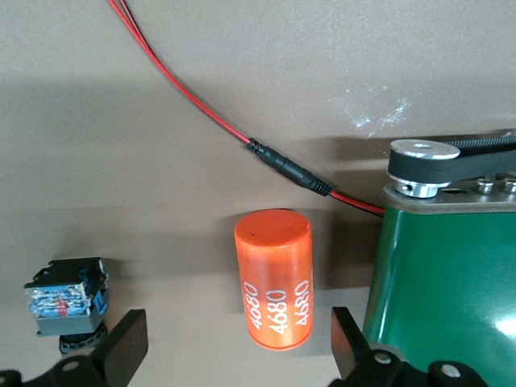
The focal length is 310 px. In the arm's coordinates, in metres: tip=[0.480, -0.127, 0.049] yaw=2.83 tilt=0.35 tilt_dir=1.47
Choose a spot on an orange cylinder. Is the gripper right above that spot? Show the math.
Orange cylinder: pixel (274, 288)
Where the gripper would land: (239, 280)
Offset right in the picture ≈ 0.020 m
Offset up in the picture ≈ 0.001 m
Picture right, in the arm's axes = (cos(yaw), sin(yaw)) = (cos(2.83), sin(2.83)) = (-0.952, 0.307)
Picture up, in the arm's axes = (-sin(yaw), cos(yaw)) = (-0.307, -0.952)
Move = offset right × picture right + offset up × picture up = 0.020 × (-0.952, 0.307) + 0.001 × (-0.307, -0.952) = (-0.019, 0.005) m
New position = tip + move = (0.480, -0.127) + (-0.019, 0.005) = (0.461, -0.122) m
Distance to move = √((-0.019)² + 0.005²) = 0.01965 m
Lined up (within 0.02 m)? 0.01965 < 0.02, so yes
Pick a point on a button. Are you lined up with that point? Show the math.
Button: pixel (66, 299)
Where the gripper would land: (239, 280)
Offset right in the picture ≈ -0.107 m
Offset up in the picture ≈ -0.009 m
Picture right, in the arm's axes = (cos(yaw), sin(yaw)) = (cos(2.83), sin(2.83)) = (-0.952, 0.307)
Picture up, in the arm's axes = (-sin(yaw), cos(yaw)) = (-0.307, -0.952)
Move = offset right × picture right + offset up × picture up = -0.107 × (-0.952, 0.307) + (-0.009) × (-0.307, -0.952) = (0.105, -0.024) m
New position = tip + move = (0.480, -0.127) + (0.105, -0.024) = (0.585, -0.151) m
Distance to move = √(0.105² + (-0.024)²) = 0.108 m
Lined up (within 0.02 m)? 0.108 ≥ 0.02, so no
